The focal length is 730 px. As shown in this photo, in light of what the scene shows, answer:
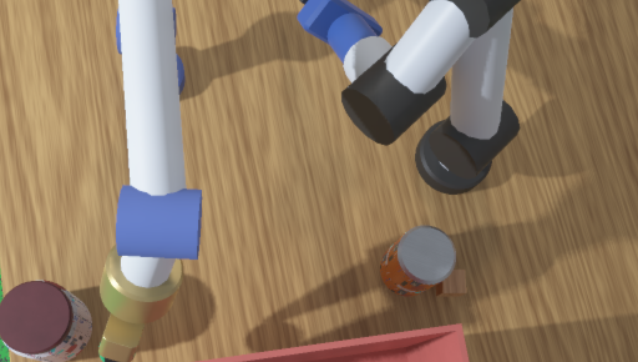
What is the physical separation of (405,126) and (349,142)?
0.843 feet

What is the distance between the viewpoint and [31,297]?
0.800 m

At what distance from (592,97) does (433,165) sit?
0.294 meters

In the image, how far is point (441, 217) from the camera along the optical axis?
1024 mm

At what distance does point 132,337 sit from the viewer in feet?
2.182

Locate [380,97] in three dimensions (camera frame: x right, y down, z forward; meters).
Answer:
(0.064, -0.086, 0.762)

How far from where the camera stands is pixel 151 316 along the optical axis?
66.8 centimetres

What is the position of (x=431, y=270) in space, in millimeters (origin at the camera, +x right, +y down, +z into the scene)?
(137, 108, 885)

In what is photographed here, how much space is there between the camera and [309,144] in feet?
3.382

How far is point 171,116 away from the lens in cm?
61.4

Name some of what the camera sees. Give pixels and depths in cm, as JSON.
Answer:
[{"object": "block", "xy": [452, 283], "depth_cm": 96.3}, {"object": "jar", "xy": [44, 322], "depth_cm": 79.4}, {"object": "can", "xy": [418, 261], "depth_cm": 88.6}]

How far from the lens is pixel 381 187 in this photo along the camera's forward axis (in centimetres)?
102.5

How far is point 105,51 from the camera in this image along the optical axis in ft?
3.387

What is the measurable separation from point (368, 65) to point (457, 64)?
100mm
